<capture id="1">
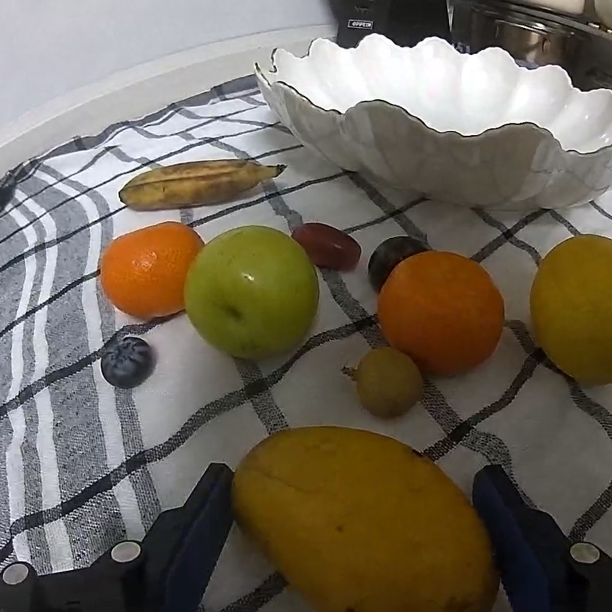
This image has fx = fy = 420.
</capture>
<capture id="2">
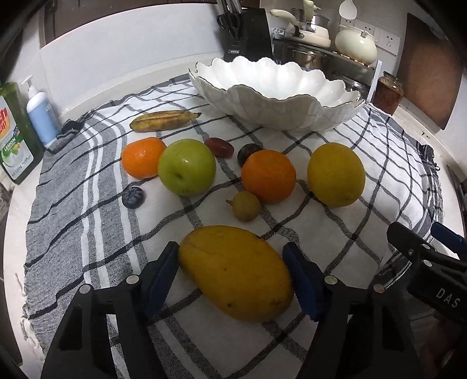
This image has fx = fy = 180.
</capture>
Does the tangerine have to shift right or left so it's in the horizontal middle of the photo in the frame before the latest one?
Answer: right
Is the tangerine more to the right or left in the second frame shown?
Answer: left
